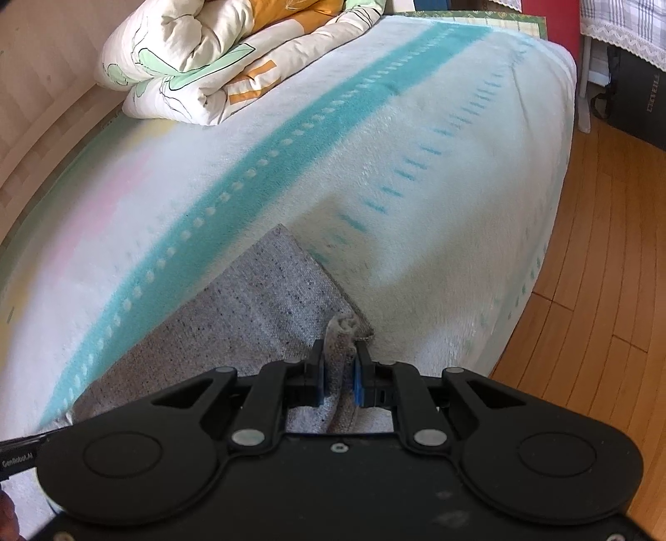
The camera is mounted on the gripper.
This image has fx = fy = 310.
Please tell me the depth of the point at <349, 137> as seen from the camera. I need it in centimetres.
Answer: That's 30cm.
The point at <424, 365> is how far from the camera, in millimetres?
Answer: Looks like 166mm.
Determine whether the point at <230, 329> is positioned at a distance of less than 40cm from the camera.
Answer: yes
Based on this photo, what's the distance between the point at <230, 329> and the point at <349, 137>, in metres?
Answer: Just about 0.23m.
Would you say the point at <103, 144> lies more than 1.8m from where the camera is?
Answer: no
